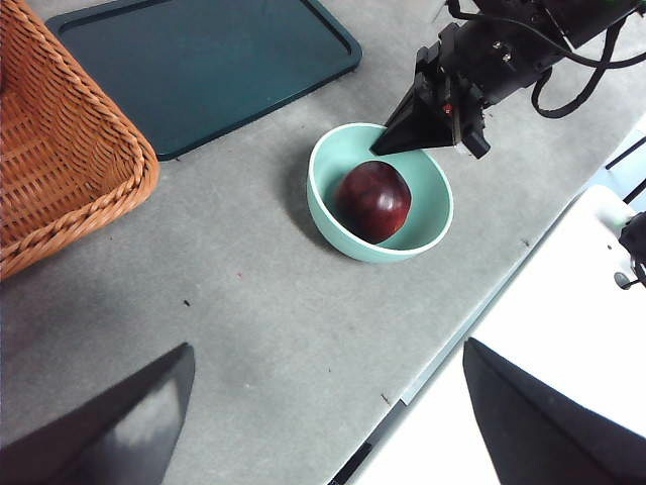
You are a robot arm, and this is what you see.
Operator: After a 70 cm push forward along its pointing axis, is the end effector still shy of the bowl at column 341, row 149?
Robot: No.
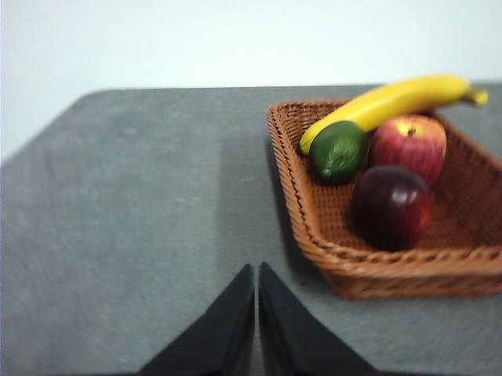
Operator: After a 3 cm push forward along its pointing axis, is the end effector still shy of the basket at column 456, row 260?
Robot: Yes.
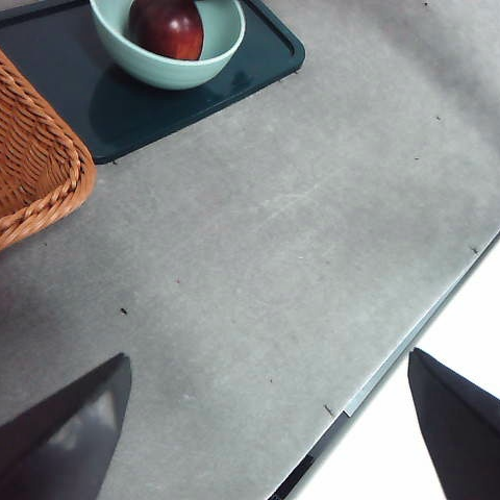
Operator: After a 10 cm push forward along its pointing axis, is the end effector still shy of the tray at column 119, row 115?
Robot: Yes.
